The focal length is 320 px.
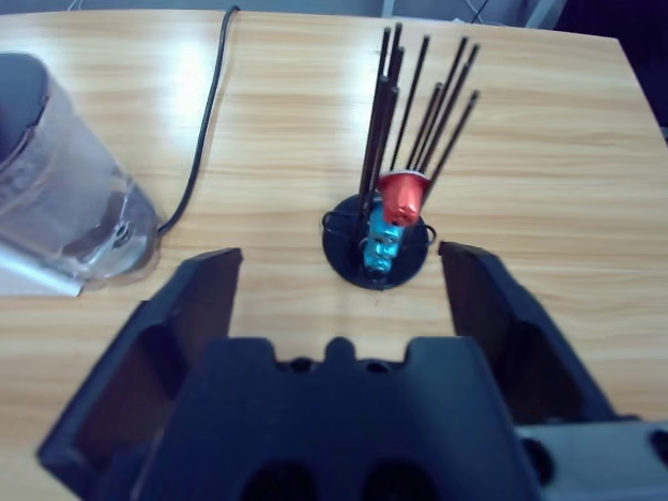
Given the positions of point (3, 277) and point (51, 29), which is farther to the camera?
point (51, 29)

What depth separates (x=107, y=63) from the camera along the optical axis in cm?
42.4

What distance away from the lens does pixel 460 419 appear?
0.148 ft

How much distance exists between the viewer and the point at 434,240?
12.91 inches

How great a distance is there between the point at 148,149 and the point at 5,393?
272 millimetres

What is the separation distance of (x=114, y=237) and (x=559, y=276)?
1.371ft

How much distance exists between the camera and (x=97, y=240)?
0.247 metres

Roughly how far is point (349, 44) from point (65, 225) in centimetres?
40.9

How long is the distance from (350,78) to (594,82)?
0.343 metres

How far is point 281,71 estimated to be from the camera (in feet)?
1.401

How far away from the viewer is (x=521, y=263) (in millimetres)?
329

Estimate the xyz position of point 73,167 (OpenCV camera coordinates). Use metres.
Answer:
(-0.165, -0.053, 0.206)

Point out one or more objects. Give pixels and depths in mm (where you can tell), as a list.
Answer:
- table (549, 133): 399 mm
- black cable (205, 121)
- clear tank (62, 192)
- red capsule (403, 196): 196 mm
- blue capsule (378, 248): 258 mm

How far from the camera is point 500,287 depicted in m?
0.086

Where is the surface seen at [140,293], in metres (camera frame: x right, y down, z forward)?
(-0.185, 0.042, 0.307)

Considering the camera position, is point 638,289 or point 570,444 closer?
point 570,444

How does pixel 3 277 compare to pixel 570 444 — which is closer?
pixel 570 444

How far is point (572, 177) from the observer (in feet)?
1.224
